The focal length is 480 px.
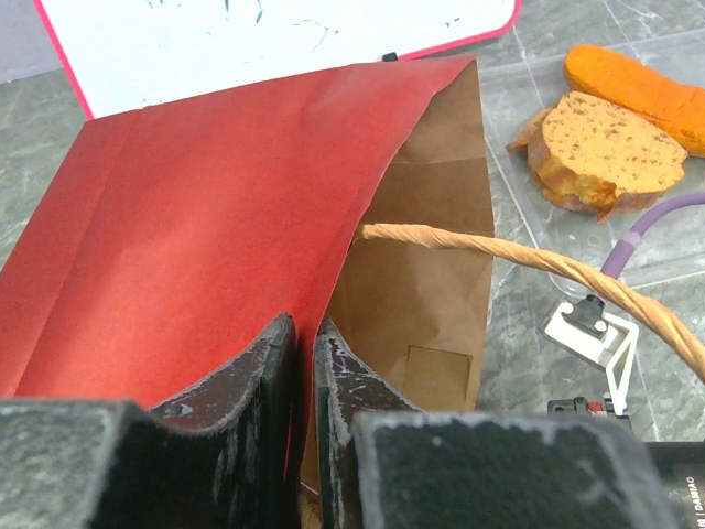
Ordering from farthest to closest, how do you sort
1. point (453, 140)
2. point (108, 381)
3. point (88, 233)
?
point (453, 140), point (88, 233), point (108, 381)

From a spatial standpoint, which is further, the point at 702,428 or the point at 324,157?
the point at 702,428

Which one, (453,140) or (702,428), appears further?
(702,428)

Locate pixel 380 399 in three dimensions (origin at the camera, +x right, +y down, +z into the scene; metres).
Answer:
(0.005, 0.023, 0.081)

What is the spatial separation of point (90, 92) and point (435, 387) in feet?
1.21

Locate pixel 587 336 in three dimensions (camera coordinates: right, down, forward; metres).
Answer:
(0.129, 0.040, 0.269)

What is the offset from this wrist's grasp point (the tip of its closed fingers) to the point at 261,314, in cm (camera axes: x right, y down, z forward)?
(-1.7, -0.1, 1.8)

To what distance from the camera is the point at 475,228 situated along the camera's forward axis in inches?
10.61

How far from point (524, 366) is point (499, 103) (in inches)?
10.24

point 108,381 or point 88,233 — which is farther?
point 88,233

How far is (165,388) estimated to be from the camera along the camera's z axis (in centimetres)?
16.6

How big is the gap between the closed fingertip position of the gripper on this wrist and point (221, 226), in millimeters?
69

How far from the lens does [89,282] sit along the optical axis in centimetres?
20.3

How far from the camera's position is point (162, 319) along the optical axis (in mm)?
181

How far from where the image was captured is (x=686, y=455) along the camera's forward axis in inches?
8.85

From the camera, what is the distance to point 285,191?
0.626ft

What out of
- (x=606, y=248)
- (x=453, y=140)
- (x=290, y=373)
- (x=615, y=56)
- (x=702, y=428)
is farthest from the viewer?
(x=615, y=56)

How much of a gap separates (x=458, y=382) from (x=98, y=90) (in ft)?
1.23

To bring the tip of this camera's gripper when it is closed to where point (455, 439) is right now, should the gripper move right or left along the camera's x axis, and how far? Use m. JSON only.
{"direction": "right", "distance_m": 0.023}

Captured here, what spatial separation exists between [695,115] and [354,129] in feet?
1.24

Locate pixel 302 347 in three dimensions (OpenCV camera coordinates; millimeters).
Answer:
(-13, 22, 126)

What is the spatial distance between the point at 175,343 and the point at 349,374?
4.11 inches

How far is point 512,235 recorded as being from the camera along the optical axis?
409 millimetres

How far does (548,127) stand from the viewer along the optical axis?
395 millimetres

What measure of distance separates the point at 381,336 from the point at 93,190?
188 mm

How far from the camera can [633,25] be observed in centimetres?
52.9

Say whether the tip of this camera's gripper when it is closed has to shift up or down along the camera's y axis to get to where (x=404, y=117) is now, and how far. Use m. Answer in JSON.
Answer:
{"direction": "up", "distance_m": 0.075}
